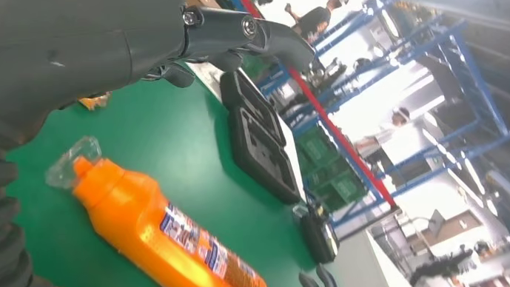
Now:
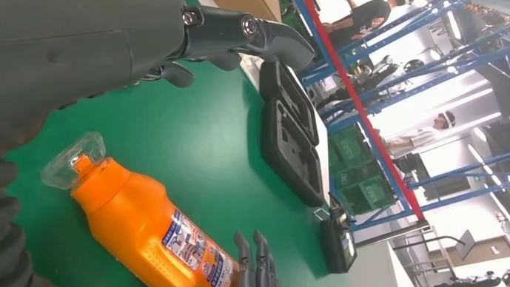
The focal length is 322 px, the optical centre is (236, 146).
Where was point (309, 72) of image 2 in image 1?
[267, 81]
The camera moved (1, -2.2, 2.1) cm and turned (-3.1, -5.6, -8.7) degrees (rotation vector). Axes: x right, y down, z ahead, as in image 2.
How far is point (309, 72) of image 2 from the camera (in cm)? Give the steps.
In image 1: (267, 81)
Lens distortion: small
Without the rotation = (267, 81) rotated by (3.1, 5.6, 8.7) degrees = (311, 70)
Parallax in x = 311 − 309 = 2 px, too small to triangulate
Estimated depth ≈ 297.9 cm
